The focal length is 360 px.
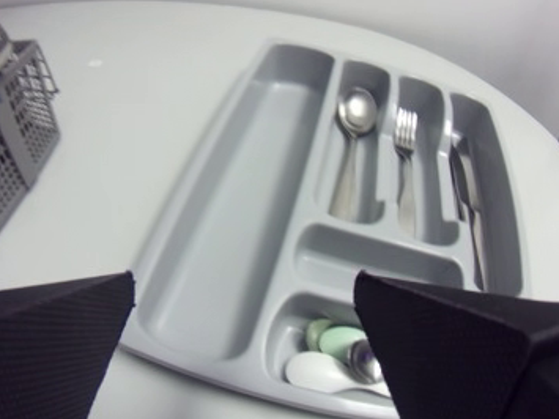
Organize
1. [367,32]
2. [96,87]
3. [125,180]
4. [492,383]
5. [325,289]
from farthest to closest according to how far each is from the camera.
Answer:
[367,32] > [96,87] > [125,180] > [325,289] > [492,383]

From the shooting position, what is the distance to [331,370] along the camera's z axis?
0.21m

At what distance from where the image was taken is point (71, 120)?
345mm

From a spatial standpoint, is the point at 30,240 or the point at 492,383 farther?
the point at 30,240

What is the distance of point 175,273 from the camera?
24.5 cm

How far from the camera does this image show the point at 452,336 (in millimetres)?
64

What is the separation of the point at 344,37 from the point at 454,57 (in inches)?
10.31

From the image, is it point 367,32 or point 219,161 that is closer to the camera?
point 219,161

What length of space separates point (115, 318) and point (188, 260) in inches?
6.52

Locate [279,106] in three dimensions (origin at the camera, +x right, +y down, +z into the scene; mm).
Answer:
(1, -116, 392)

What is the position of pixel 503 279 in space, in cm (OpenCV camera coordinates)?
(18.9, 6.1, 25.6)

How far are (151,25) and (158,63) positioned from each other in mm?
140

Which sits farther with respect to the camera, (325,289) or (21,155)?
(21,155)

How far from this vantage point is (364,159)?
0.35 m

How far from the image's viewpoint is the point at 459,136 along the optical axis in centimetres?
40.2

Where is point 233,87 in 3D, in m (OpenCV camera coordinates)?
(-0.054, -0.147, 0.412)

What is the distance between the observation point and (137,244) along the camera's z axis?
10.38 inches

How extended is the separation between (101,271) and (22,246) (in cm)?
8.1

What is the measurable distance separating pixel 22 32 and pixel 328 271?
0.68 meters

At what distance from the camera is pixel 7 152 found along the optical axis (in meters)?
0.23

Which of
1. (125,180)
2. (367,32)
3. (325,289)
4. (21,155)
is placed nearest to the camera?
(325,289)

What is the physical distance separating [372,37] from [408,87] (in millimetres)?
249

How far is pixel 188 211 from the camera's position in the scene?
249 mm
